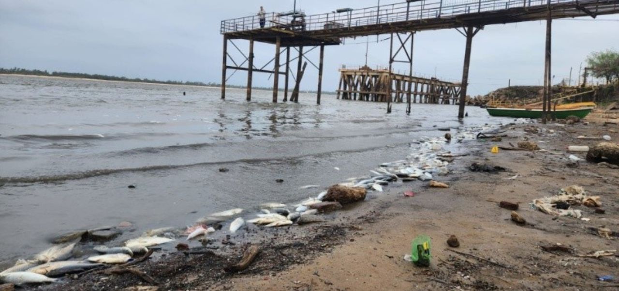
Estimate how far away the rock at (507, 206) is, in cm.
580.9
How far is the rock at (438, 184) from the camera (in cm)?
752.0
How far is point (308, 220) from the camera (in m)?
5.430
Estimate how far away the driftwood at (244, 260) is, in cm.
374.0
